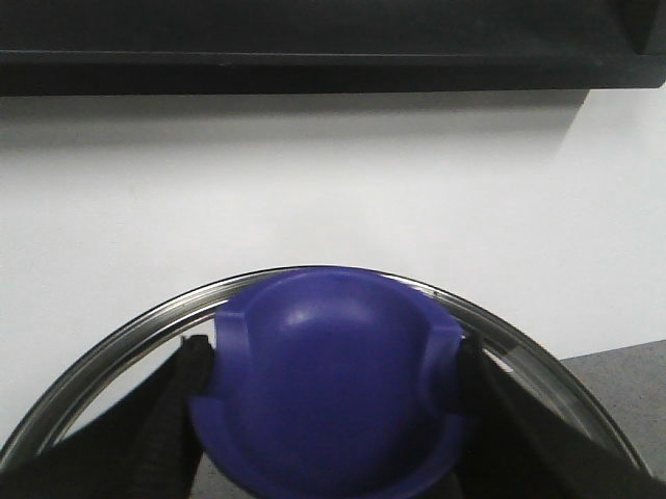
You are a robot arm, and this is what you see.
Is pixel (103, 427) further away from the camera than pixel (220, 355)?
No
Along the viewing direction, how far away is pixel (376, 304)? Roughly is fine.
127 millimeters
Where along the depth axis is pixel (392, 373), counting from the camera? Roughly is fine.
118 millimeters
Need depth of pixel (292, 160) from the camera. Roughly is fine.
382 millimeters
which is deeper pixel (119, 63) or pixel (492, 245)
Pixel (492, 245)
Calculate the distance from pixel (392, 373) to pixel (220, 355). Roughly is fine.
39 millimeters
